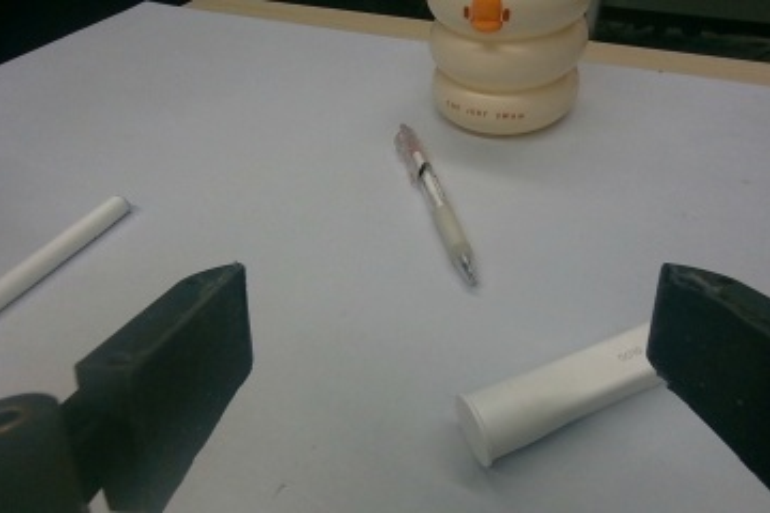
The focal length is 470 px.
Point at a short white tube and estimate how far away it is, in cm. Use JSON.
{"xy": [557, 390], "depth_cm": 16.2}
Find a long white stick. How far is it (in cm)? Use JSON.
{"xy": [39, 266], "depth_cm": 25.2}
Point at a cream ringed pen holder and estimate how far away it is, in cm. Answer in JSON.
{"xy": [507, 73], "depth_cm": 27.5}
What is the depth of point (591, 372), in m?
0.166
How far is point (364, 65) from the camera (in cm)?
41.9
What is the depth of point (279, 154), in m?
0.327
